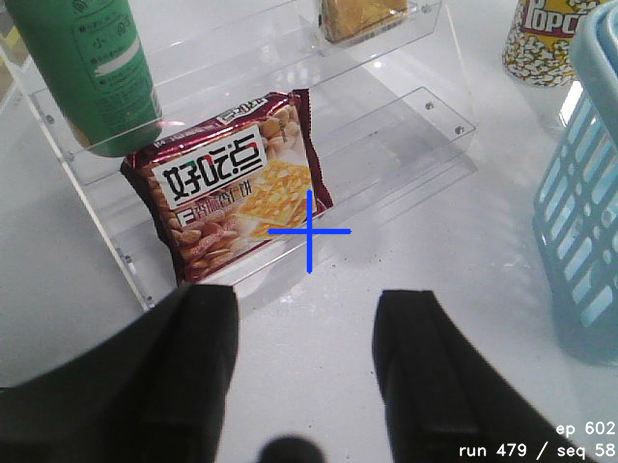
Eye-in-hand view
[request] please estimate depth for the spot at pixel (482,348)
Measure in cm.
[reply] 37.1 centimetres
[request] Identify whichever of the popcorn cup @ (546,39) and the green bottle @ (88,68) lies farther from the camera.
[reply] the popcorn cup
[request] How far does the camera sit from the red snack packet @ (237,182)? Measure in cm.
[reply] 35.3 centimetres
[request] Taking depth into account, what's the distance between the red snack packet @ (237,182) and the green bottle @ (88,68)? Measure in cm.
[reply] 12.2 centimetres
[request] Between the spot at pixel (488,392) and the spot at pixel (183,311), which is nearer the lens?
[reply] the spot at pixel (488,392)
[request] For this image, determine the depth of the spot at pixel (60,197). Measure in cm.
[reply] 45.9 centimetres
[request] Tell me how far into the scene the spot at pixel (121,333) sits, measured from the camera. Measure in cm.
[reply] 9.0 centimetres
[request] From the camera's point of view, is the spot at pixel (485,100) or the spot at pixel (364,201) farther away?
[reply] the spot at pixel (485,100)
